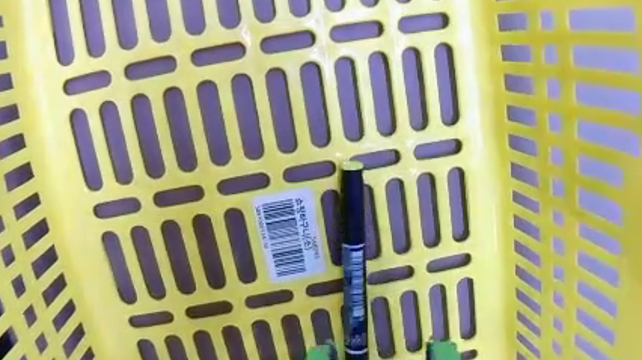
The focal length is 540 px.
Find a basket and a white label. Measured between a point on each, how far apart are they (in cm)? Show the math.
Basket: at (148, 39), depth ≈ 19.1 cm
White label: at (285, 214), depth ≈ 22.6 cm
Gap in the image plane ≈ 8.5 cm
Depth gap = 22.6 - 19.1 = 3.5 cm
Straight-line distance = √(gap in the image plane² + depth gap²) = √(8.5² + 3.5²) = 9.2 cm
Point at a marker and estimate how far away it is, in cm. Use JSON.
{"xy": [353, 172], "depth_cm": 21.4}
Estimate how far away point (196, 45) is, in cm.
19.6
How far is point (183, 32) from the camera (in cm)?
19.3
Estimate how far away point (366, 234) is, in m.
0.24
